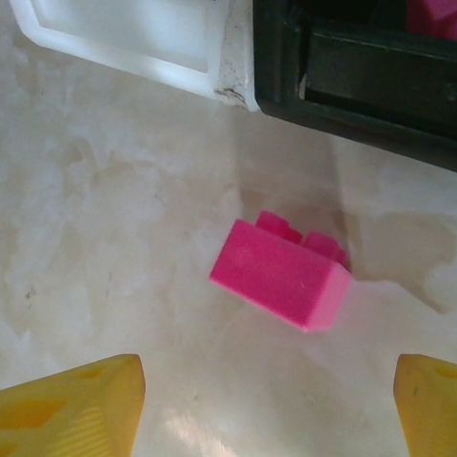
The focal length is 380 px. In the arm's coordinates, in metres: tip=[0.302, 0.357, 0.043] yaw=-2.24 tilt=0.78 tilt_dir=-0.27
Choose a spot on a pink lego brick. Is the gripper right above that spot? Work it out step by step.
Pink lego brick: at (293, 275)
Going straight down, the gripper lands at: (303, 364)
Offset right in the image: about 0.007 m, after correcting for the viewing angle (in raw pixels, the point is left of the landing spot)
Offset up in the image: about 0.023 m
Image right, in the arm's axes = (cos(yaw), sin(yaw)) = (cos(-2.24), sin(-2.24)) = (-0.620, -0.784)
Image up, in the arm's axes = (-sin(yaw), cos(yaw)) = (0.784, -0.620)
Move = offset right * image right + offset up * image up = 0.007 * (-0.620, -0.784) + 0.023 * (0.784, -0.620) = (0.014, -0.020) m
Goal = tip + move = (0.302, 0.357) + (0.014, -0.020) = (0.316, 0.337) m
Length of the move = sqrt(0.014^2 + (-0.020)^2) = 0.024 m
Lined up (within 0.02 m)? 0.024 >= 0.02, so no
